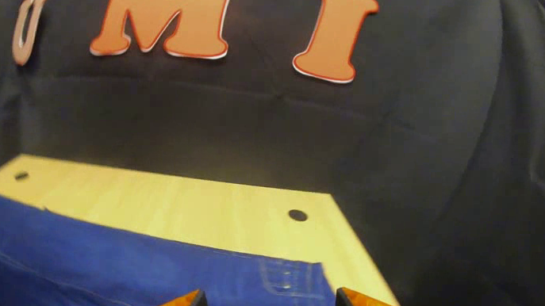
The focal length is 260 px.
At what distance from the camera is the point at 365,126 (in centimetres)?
63.2

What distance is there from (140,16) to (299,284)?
677 millimetres

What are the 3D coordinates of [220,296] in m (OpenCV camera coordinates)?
(-0.076, 0.237, 0.310)

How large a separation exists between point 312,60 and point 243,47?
0.494ft

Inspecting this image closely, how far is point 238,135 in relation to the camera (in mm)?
612

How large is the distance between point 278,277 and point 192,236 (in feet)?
0.61

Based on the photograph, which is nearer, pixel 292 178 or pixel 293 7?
pixel 293 7

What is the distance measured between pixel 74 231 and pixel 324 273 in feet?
1.59

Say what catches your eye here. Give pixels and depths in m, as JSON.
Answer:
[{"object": "tabletop", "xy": [168, 205], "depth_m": 0.526}, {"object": "jeans", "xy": [138, 288], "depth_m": 0.279}]

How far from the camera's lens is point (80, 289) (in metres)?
0.23

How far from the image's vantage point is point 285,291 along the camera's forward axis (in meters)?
0.34

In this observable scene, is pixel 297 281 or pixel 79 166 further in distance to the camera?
pixel 79 166

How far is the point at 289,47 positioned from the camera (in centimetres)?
51.4

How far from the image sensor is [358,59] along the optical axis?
534mm

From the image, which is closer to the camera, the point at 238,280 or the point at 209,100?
the point at 238,280

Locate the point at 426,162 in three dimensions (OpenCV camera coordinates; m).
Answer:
(0.475, 0.017, 0.681)

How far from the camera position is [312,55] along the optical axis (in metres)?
0.52

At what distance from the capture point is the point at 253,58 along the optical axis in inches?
20.57
